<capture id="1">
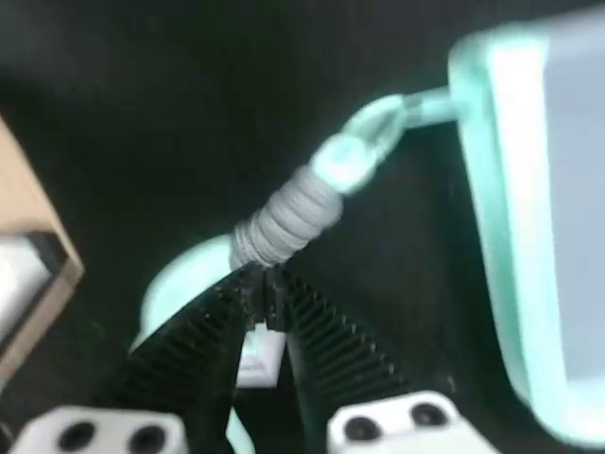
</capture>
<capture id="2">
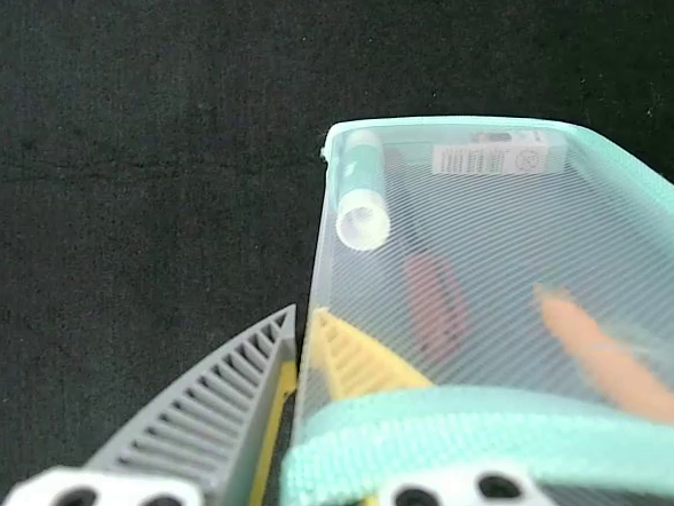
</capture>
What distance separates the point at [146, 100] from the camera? ~0.238 m
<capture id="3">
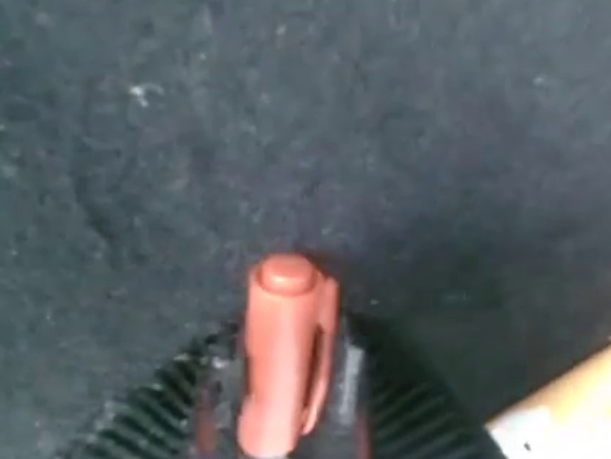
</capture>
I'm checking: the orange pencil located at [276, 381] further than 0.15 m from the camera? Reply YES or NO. NO
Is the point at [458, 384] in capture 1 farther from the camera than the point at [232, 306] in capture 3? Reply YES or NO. YES
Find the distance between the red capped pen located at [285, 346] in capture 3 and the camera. ~0.109 m
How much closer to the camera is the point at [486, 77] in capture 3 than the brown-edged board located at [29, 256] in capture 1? 0.038 m
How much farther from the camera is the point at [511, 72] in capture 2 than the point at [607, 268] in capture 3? 0.133 m
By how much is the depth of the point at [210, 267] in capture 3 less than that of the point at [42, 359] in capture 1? 0.030 m
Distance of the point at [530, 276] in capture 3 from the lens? ~0.102 m
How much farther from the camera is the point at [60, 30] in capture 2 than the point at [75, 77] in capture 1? 0.119 m
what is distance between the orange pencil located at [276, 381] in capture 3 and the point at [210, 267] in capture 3 ~0.023 m
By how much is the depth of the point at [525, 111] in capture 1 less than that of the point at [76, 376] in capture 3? 0.033 m
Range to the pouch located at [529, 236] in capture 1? ~0.107 m
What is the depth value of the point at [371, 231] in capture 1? ~0.126 m
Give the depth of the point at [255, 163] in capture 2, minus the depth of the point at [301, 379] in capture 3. 0.123 m
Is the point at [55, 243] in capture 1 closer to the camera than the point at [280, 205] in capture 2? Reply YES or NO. YES
